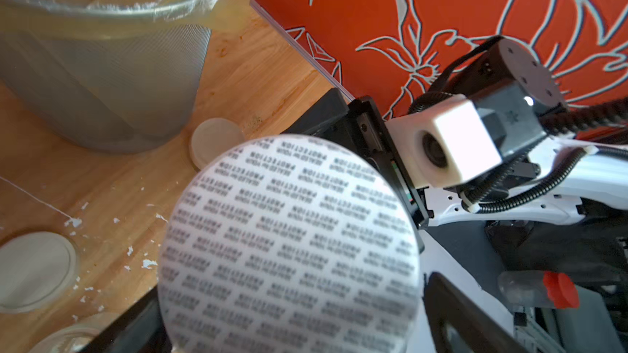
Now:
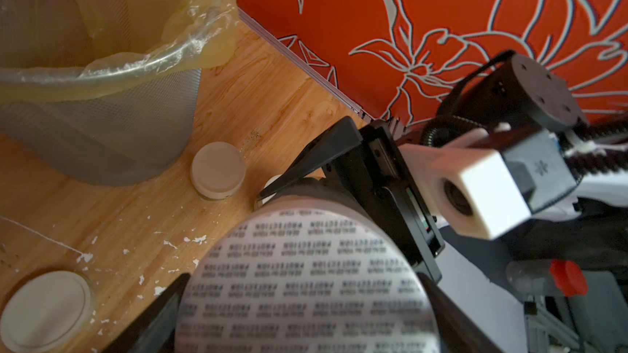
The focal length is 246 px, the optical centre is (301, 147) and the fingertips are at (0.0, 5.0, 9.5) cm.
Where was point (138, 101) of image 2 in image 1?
[142, 60]
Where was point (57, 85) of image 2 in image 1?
[62, 12]
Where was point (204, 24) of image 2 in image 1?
out of view
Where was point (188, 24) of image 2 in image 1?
out of view
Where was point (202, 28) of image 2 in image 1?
out of view
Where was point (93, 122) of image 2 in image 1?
[95, 73]
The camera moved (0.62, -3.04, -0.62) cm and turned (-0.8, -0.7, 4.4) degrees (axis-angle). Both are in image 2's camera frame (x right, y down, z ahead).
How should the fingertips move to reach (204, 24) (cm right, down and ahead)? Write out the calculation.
In image 1: out of view, so can't triangulate
Depth by eye ~ 22.0 cm
Right of the camera ~ -8.7 cm
Down from the camera ~ -10.3 cm
Offset = (right, down, depth) - fingertips = (-8.7, -10.3, 22.0) - (0.0, 5.0, 9.5) = (-8.7, -15.3, 12.5) cm
Would the fingertips close on that exact spot? no
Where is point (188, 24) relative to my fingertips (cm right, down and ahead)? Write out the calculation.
In image 1: out of view, so can't triangulate
Depth by eye ~ 22.6 cm
Right of the camera ~ -10.4 cm
Down from the camera ~ -10.6 cm
Offset = (right, down, depth) - fingertips = (-10.4, -10.6, 22.6) - (0.0, 5.0, 9.5) = (-10.4, -15.6, 13.1) cm
Would the fingertips close on that exact spot? no
